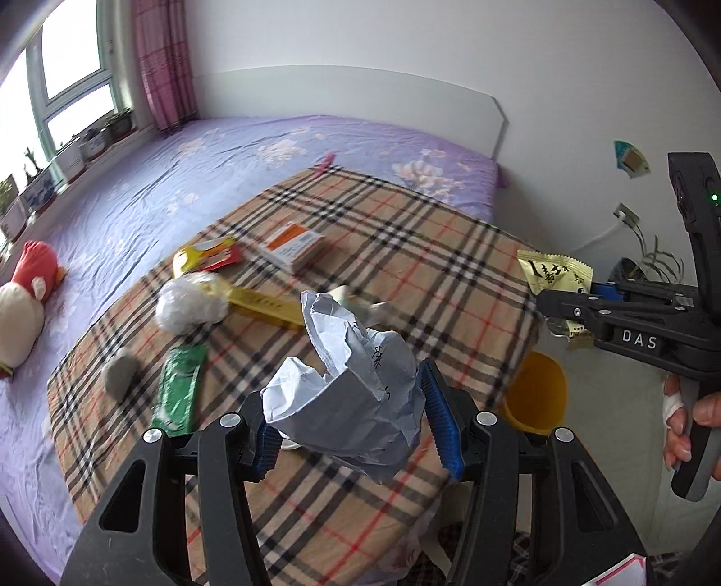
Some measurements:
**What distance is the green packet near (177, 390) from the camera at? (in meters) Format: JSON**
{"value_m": 0.180}

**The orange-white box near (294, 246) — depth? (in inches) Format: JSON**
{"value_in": 10.4}

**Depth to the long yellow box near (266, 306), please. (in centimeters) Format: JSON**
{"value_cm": 22.4}

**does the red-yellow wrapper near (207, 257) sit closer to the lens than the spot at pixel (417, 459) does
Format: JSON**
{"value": false}

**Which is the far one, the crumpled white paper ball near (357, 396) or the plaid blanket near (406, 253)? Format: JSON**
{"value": "plaid blanket"}

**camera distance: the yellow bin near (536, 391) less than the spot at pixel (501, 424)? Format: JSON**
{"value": false}

